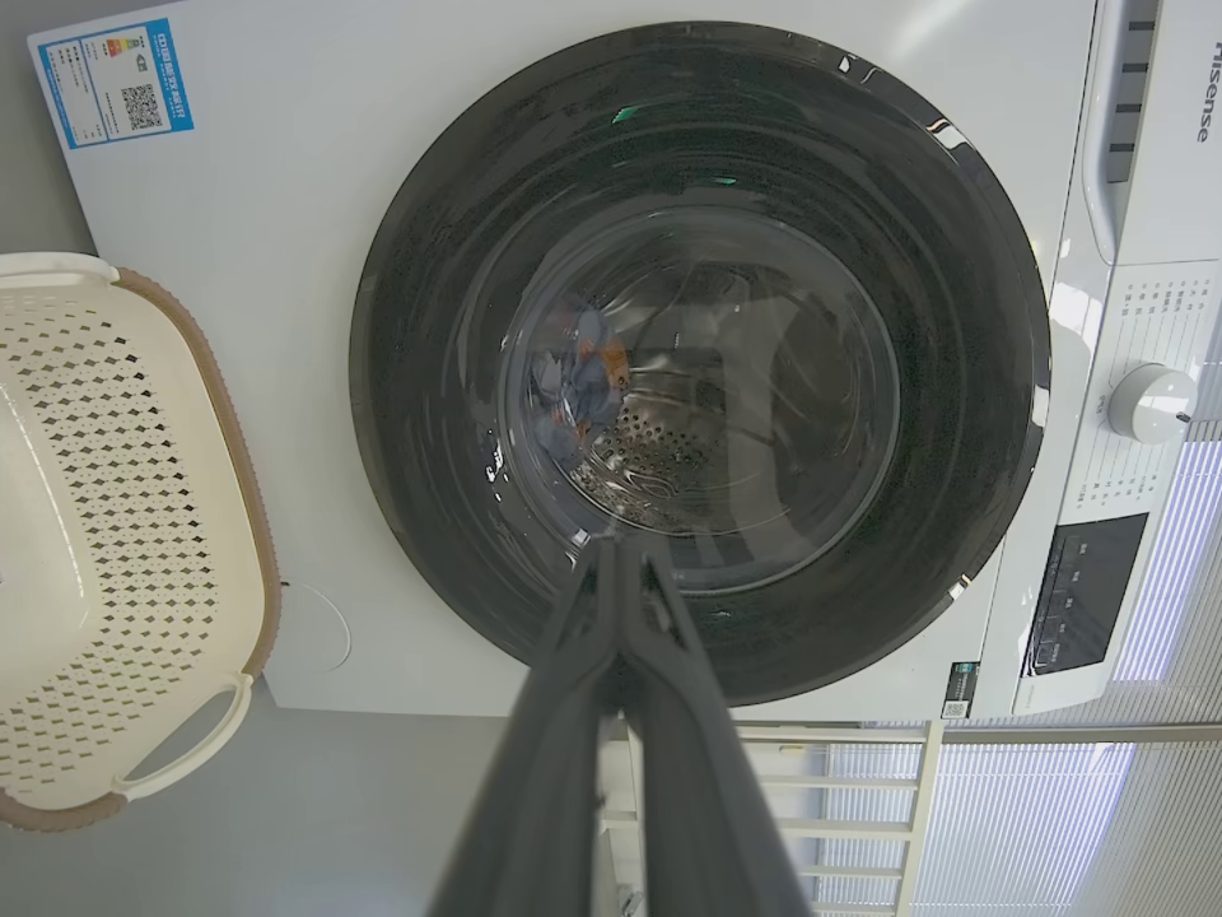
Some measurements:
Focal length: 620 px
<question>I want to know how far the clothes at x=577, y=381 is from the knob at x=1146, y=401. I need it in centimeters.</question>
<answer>The distance is about 41.0 centimeters.</answer>
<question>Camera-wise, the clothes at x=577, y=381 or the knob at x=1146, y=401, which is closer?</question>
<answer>I'd say the knob.</answer>
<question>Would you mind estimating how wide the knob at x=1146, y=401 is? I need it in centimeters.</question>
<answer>Something like 5.2 centimeters.</answer>
